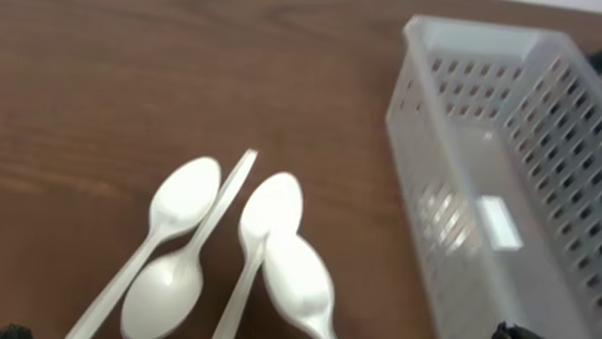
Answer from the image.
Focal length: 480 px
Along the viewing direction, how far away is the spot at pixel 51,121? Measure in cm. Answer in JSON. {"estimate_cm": 34.6}
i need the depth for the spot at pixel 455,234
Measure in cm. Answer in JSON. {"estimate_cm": 27.6}
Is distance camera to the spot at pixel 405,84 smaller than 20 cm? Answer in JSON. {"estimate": false}
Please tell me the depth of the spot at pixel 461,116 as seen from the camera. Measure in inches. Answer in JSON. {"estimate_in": 16.6}
